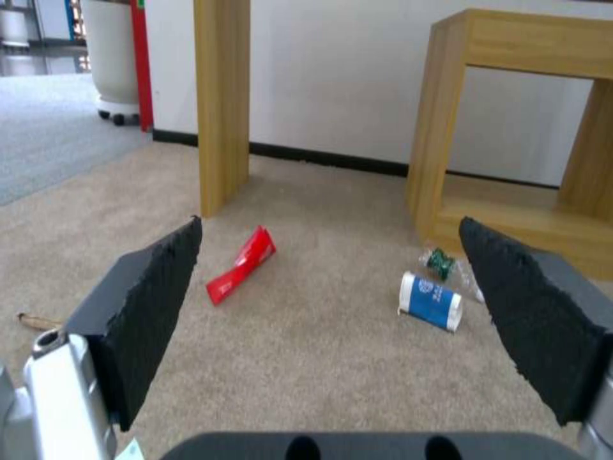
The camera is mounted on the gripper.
- Can you see whether the surface at column 576, row 254 or the surface at column 283, row 190 is farther from the camera?
- Farther: the surface at column 283, row 190
